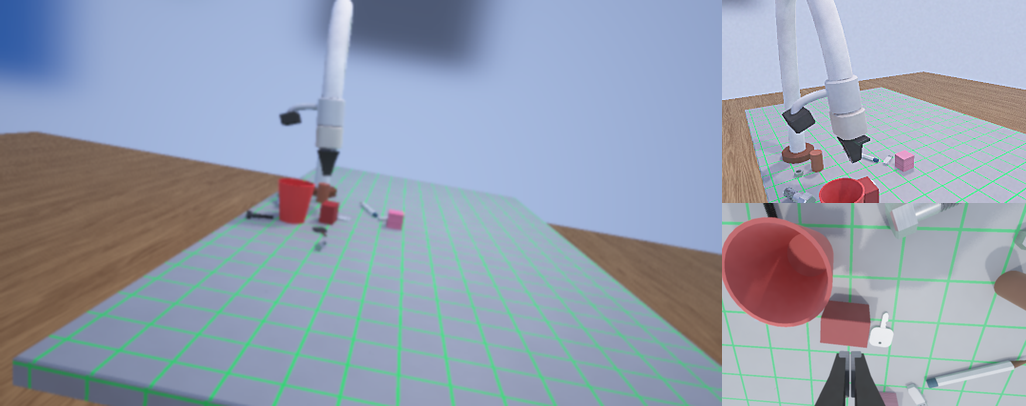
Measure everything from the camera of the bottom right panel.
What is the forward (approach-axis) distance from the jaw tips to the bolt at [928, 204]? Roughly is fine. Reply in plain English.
6 centimeters in the pointing direction.

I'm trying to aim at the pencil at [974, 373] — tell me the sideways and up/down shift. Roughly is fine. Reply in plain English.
Roughly 16 centimeters right and 9 centimeters down.

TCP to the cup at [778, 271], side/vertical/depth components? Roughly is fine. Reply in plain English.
Approximately 7 centimeters left, 5 centimeters up and 7 centimeters forward.

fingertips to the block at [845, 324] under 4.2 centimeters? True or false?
False

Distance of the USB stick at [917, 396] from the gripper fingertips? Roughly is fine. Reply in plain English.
Looks like 19 centimeters.

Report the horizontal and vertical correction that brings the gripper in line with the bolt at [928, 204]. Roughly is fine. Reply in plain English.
Roughly 7 centimeters right and 11 centimeters up.

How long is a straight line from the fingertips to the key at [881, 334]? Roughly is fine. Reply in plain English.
It's 11 centimeters.

